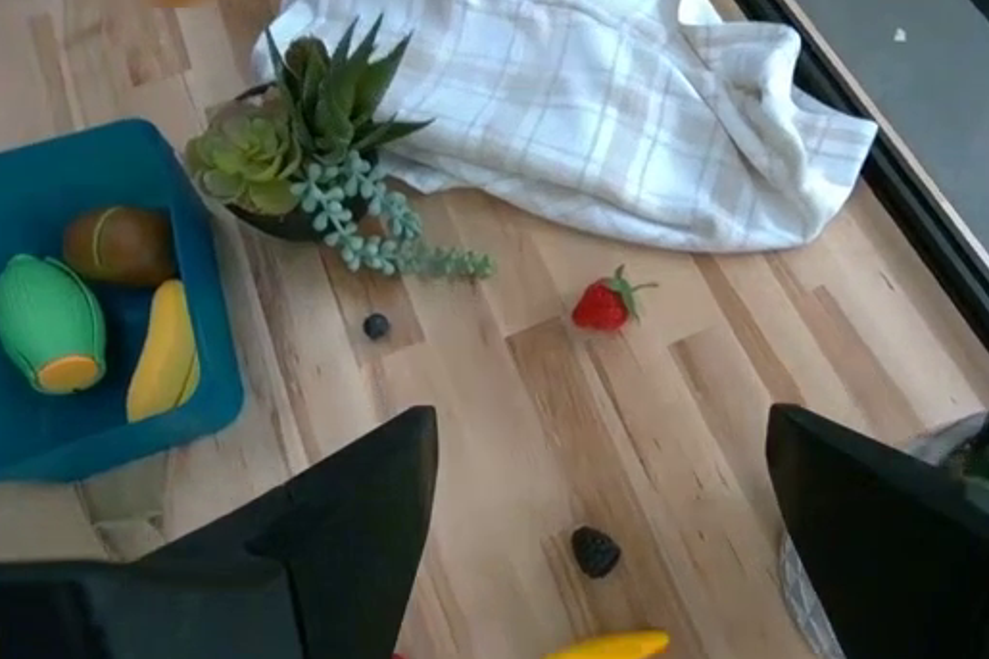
side offset from the gripper to the kiwi: 259 mm to the left
the green pepper left-right relation to gripper: left
fingertip-to-dark berry at (594,550) distance: 243 mm
required lateral move for the tiny blue berry at (373,327): left
sideways alignment to the banana: 228 mm to the left
fingertips to the strawberry: 265 mm
